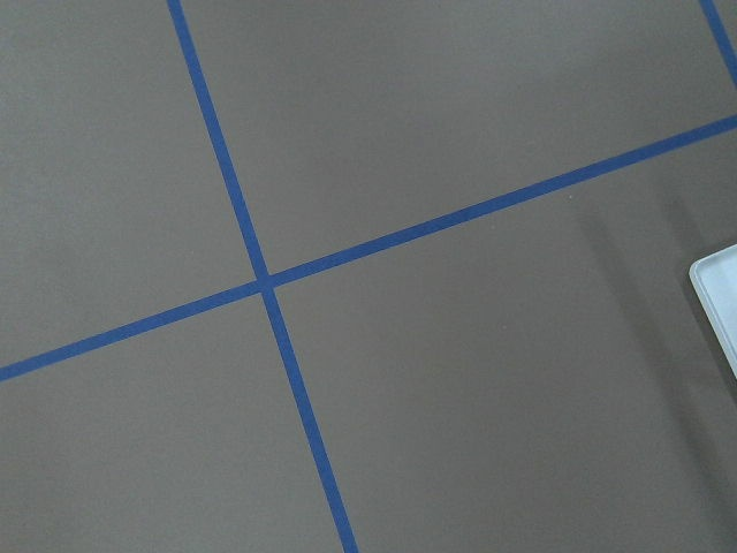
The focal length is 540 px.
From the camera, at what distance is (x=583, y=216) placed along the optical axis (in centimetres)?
41.0

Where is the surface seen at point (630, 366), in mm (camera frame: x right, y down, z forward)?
(195, 65, 399)

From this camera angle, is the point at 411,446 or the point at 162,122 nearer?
the point at 411,446

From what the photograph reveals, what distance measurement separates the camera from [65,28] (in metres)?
0.43

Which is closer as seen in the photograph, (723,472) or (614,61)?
(723,472)

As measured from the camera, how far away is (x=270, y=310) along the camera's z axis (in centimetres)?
41.1

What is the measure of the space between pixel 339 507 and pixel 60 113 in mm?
378

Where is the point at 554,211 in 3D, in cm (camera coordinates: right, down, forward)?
(14.2, -5.2, 41.1)

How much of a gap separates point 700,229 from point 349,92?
0.29 metres

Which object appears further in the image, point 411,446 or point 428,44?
point 428,44

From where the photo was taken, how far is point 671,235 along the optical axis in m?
0.41

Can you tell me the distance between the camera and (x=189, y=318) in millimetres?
412

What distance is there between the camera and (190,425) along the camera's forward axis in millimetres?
405

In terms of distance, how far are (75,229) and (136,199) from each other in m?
0.05

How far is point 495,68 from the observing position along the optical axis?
0.42 meters

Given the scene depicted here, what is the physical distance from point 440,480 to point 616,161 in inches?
10.91

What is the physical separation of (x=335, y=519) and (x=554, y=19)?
1.381 ft

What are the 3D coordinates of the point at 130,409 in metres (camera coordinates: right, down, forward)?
(-0.181, 0.099, 0.407)

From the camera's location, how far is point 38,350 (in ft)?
1.35

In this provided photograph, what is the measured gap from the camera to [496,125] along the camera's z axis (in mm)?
418

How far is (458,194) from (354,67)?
5.16 inches
